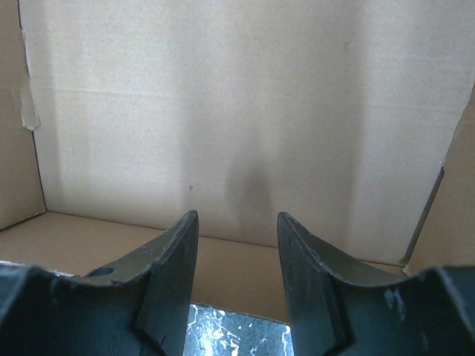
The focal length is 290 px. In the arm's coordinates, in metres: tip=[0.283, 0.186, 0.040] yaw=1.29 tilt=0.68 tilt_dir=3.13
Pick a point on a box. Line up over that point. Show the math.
Box: at (234, 111)
Going straight down, the gripper lands at: (247, 203)
Error right in the picture ≈ -0.006 m
Error up in the picture ≈ 0.053 m
Picture right, in the arm's axes = (cos(yaw), sin(yaw)) = (cos(1.29), sin(1.29)) = (0.277, 0.961)
Picture up, in the arm's axes = (-sin(yaw), cos(yaw)) = (-0.961, 0.277)
Move = error right · picture right + error up · picture up = -0.006 · (0.277, 0.961) + 0.053 · (-0.961, 0.277) = (-0.053, 0.009) m
New position = tip + move = (0.283, 0.186) + (-0.053, 0.009) = (0.230, 0.195) m
Distance to move = √((-0.053)² + 0.009²) = 0.054 m
Lined up before the move (within 0.02 m)? 0.054 ≥ 0.02, so no
